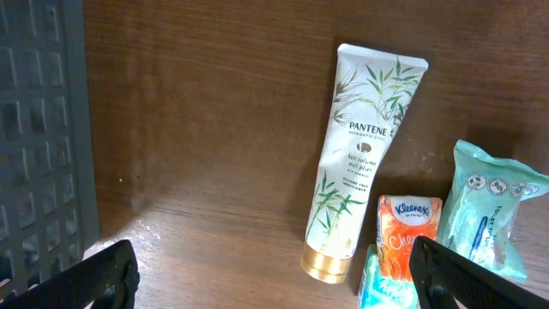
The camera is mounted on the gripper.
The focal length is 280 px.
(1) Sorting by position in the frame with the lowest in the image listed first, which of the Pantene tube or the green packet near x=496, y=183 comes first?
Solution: The green packet
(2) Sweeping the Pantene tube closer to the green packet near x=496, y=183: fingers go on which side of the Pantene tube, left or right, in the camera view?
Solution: Left
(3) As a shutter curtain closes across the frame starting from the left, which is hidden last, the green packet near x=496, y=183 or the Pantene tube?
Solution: The green packet
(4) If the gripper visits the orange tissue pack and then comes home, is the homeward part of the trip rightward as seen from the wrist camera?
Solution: No
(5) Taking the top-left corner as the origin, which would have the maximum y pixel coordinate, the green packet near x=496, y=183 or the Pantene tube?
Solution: The green packet
